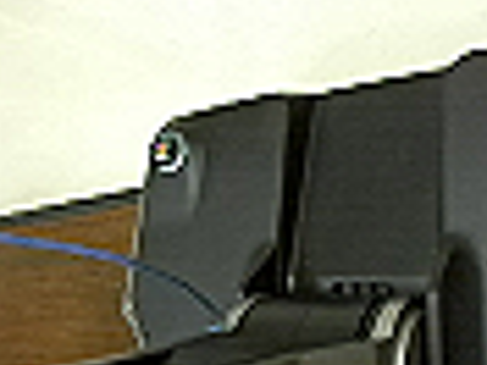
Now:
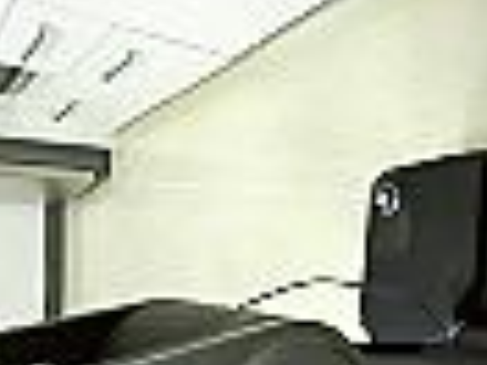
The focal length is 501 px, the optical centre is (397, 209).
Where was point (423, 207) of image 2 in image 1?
[214, 163]
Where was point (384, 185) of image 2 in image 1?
[167, 136]
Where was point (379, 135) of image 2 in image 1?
[180, 101]
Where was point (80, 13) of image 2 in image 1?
out of view
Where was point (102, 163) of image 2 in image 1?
out of view
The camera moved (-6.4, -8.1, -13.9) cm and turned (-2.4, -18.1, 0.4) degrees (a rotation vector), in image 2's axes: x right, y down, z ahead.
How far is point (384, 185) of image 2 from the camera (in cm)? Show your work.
In image 1: (167, 136)
Lens distortion: small
Without the rotation = (167, 136) rotated by (2.4, 18.1, -0.4) degrees = (338, 122)
Disparity in y = 122 − 185 = -63 px
Pixels from centre = 122 − 209 = -87 px
Depth = (focal length × move down − pixels from centre × move ahead) ÷ disparity = (501 × (-8.1) − (-87) × (-13.9)) ÷ (-63) = (-4058.1 − 1209.3) ÷ (-63) = -5267.4 ÷ (-63) = 83.6 cm
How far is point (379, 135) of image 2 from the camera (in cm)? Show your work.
In image 1: (180, 101)
Lens distortion: small
Without the rotation = (180, 101) rotated by (2.4, 18.1, -0.4) degrees = (348, 89)
Disparity in y = 89 − 135 = -46 px
Pixels from centre = 89 − 209 = -120 px
Depth = (focal length × move down − pixels from centre × move ahead) ÷ disparity = (501 × (-8.1) − (-120) × (-13.9)) ÷ (-46) = (-4058.1 − 1668) ÷ (-46) = -5726.1 ÷ (-46) = 124.5 cm
